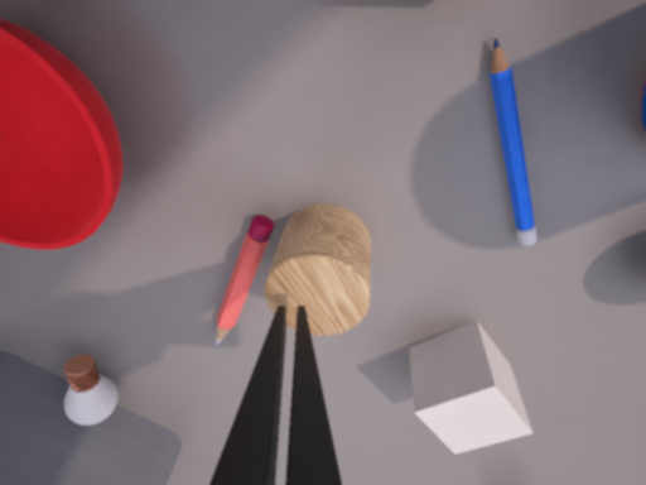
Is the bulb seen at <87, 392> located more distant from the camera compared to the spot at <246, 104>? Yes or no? Yes
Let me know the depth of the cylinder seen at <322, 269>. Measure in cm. 16
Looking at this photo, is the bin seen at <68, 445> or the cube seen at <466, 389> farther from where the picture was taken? bin
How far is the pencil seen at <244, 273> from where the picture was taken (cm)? 20
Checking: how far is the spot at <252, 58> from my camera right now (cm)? 16
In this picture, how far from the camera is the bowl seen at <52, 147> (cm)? 18
